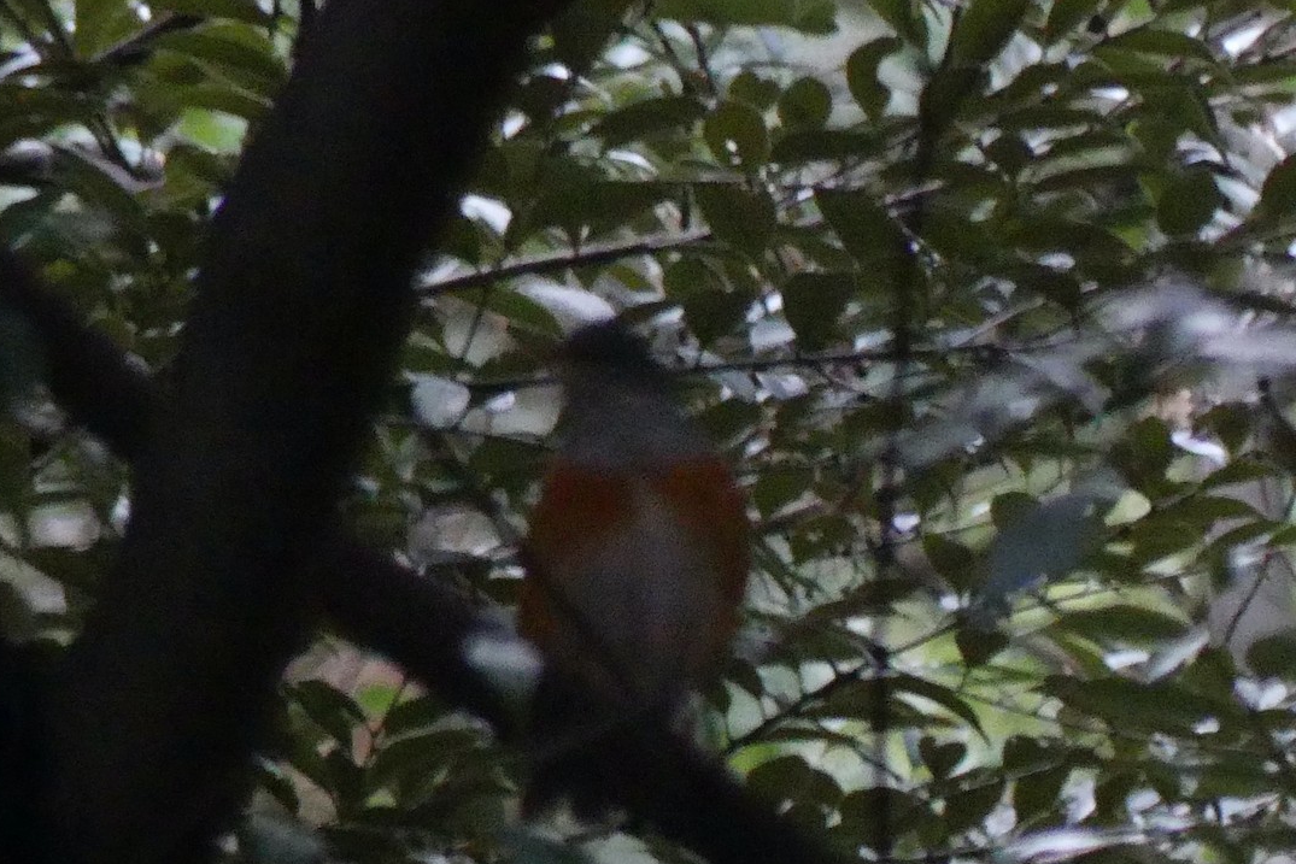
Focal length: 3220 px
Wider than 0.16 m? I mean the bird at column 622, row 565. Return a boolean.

False

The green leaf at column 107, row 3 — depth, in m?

Depth: 1.31 m.

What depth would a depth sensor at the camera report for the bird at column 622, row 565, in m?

Its depth is about 1.45 m.

